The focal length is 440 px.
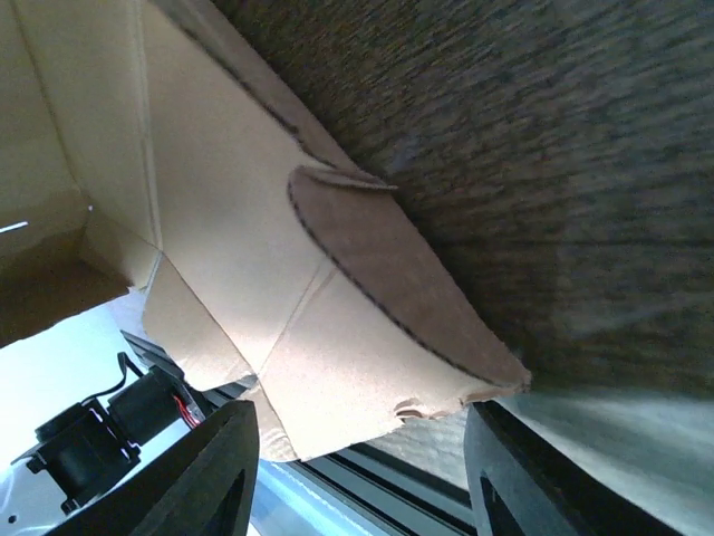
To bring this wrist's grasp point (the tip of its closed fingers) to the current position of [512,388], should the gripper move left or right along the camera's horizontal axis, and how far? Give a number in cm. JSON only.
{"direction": "right", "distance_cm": 2.8}

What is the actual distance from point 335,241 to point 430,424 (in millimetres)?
75

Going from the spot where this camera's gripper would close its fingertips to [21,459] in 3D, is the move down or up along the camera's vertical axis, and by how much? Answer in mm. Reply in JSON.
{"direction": "down", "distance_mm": 134}

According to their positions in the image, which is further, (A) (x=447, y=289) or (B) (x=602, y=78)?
(A) (x=447, y=289)

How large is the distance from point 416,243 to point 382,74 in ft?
0.108

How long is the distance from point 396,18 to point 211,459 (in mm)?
76

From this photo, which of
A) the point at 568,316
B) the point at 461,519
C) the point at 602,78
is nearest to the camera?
the point at 602,78

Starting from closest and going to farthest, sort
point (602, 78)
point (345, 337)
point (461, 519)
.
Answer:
point (602, 78), point (345, 337), point (461, 519)

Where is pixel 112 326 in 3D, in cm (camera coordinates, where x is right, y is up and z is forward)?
(-41.0, -9.9, 73.0)

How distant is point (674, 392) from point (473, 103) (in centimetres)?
5.6

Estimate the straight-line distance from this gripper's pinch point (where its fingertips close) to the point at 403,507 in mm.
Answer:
109

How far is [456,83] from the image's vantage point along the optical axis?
2.66 inches

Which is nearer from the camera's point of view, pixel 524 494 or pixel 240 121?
pixel 524 494

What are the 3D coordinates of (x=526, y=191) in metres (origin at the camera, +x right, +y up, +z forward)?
(0.027, 0.012, 0.069)

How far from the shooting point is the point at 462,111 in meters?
0.070

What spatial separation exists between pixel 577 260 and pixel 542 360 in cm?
2.5

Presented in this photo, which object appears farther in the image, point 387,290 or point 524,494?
point 387,290

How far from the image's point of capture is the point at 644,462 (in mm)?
80

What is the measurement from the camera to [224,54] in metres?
0.087

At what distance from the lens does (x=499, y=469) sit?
74mm

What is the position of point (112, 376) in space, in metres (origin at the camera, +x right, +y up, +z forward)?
(-0.413, -0.185, 0.735)

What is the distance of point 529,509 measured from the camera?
0.062 metres

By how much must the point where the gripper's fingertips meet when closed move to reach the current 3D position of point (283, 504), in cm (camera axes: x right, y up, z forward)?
(-6.5, -17.6, 29.0)

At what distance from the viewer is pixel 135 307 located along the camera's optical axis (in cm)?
44.3

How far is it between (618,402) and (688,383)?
0.044ft

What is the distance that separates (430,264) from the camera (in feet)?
0.290

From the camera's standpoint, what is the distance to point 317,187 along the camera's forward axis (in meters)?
0.087
